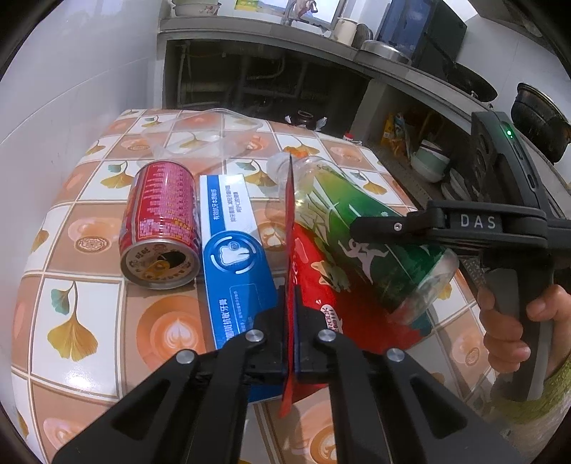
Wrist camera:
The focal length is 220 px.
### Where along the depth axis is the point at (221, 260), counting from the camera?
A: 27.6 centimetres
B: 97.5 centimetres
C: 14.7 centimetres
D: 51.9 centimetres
C

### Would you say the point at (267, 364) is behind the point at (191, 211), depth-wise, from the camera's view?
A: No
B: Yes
A

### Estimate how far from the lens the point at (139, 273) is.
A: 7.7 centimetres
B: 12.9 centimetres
B

